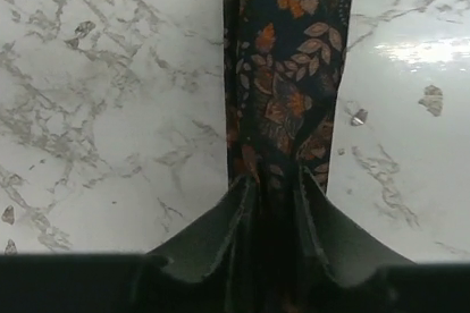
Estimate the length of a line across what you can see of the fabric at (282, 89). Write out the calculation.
True span ≈ 3.6 cm
Edges: (225, 83), (336, 96)
Span in pixels = √((336 − 225)² + (96 − 83)²) = 112 px
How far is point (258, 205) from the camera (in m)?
0.12
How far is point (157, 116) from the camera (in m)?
0.16
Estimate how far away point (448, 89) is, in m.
0.15
